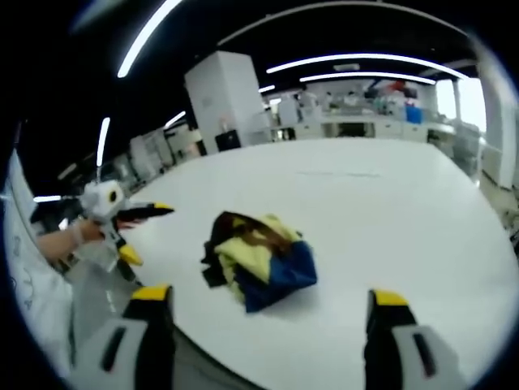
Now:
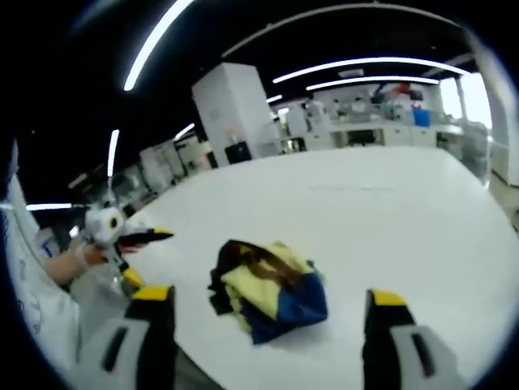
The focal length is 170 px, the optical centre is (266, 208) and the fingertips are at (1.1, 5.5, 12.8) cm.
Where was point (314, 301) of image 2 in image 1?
[304, 267]
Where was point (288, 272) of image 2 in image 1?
[279, 240]
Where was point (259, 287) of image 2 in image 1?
[251, 253]
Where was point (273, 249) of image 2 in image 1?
[265, 221]
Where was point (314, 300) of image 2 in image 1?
[304, 266]
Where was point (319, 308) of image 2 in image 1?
[309, 273]
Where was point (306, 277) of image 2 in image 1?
[295, 245]
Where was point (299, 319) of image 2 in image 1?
[291, 283]
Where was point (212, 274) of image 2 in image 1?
[205, 246]
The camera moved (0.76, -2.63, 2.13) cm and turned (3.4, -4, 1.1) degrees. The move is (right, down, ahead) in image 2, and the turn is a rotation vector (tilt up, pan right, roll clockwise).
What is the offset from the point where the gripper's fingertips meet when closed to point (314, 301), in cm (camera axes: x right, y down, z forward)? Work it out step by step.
In image 1: (304, 267)
Lens distortion: too large to triangulate
Depth ~ 17.9 cm
Right of the camera ~ 5.8 cm
Down from the camera ~ 11.2 cm
Offset = (right, down, depth) - fingertips = (5.8, 11.2, 17.9) - (1.1, 5.5, 12.8) = (4.7, 5.7, 5.1) cm
Would closing now pinch that exact spot? no
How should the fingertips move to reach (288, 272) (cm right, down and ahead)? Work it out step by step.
In image 1: (279, 240)
Lens distortion: too large to triangulate
Depth ~ 22.1 cm
Right of the camera ~ 3.0 cm
Down from the camera ~ 8.7 cm
Offset = (right, down, depth) - fingertips = (3.0, 8.7, 22.1) - (1.1, 5.5, 12.8) = (1.9, 3.2, 9.3) cm
Would closing now pinch that exact spot? no
